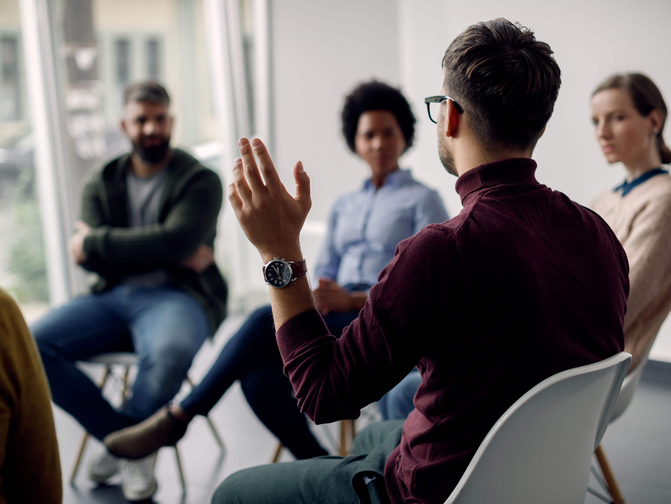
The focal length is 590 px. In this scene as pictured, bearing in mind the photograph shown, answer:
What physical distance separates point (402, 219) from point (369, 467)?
131cm

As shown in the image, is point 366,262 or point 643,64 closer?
point 366,262

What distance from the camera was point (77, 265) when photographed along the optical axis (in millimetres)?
2964

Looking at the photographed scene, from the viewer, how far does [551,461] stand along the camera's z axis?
952 millimetres

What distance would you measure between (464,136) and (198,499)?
68.1 inches

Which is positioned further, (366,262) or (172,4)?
(172,4)

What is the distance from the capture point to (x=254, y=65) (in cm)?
442

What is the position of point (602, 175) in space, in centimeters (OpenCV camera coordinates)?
(139, -40, 306)

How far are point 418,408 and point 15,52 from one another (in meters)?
3.28

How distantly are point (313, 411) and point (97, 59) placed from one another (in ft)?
10.8

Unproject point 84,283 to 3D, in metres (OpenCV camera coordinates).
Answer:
(-1.51, 0.19, 3.61)

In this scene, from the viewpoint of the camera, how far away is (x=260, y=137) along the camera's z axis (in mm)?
4520

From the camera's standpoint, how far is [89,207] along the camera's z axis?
253cm

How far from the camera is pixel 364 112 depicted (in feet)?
8.30

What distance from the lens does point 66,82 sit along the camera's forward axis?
11.1 ft

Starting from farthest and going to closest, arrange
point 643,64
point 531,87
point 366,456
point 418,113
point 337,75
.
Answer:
point 337,75 > point 418,113 > point 643,64 > point 366,456 > point 531,87

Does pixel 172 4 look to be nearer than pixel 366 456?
No

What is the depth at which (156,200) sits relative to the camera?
254cm

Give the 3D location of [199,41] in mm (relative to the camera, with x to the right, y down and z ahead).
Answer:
(-984, -1518, 4306)

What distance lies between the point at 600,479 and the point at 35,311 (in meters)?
3.22

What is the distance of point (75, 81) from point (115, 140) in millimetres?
438

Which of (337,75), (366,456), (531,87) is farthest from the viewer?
(337,75)

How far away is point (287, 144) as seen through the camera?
173 inches
